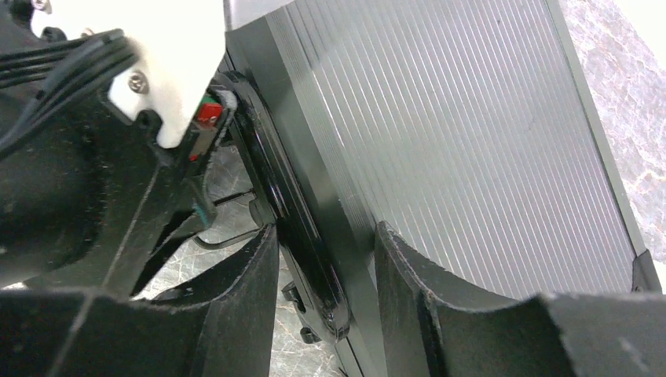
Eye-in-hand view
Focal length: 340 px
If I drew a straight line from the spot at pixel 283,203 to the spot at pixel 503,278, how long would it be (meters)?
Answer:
0.13m
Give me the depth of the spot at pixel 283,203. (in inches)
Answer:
6in
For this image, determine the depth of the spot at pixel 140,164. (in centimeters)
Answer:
9cm
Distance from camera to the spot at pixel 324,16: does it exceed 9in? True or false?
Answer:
false
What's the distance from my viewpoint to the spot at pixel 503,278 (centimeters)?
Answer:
18cm
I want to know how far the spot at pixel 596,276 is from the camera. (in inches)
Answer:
8in
